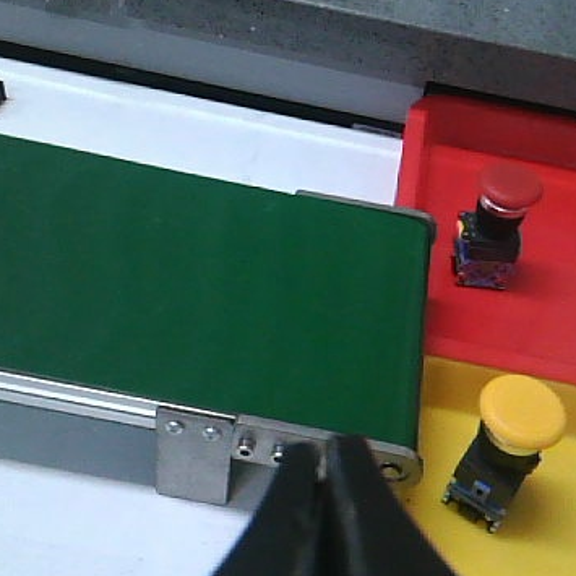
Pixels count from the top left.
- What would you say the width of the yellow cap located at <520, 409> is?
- about 3.6 centimeters
